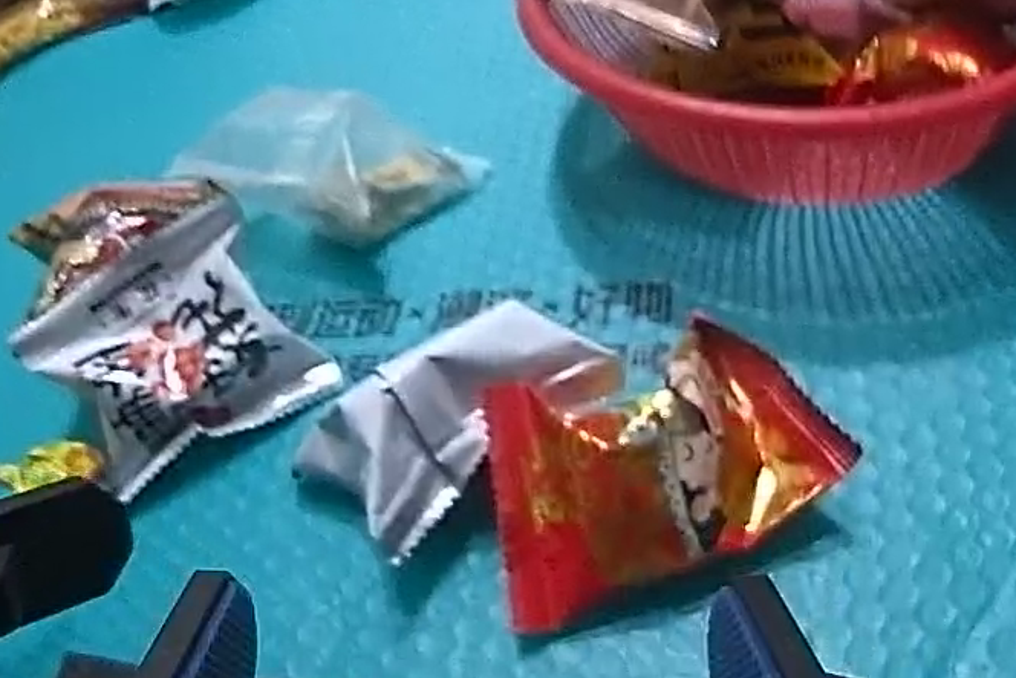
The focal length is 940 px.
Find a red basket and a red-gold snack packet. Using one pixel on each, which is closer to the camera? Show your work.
Red basket: at (735, 144), depth ≈ 22.1 cm
Red-gold snack packet: at (608, 498), depth ≈ 18.7 cm
Depths: 18.7 < 22.1
Closer to the camera: red-gold snack packet
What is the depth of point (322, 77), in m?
0.378
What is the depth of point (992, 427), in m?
0.198
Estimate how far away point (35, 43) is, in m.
0.496
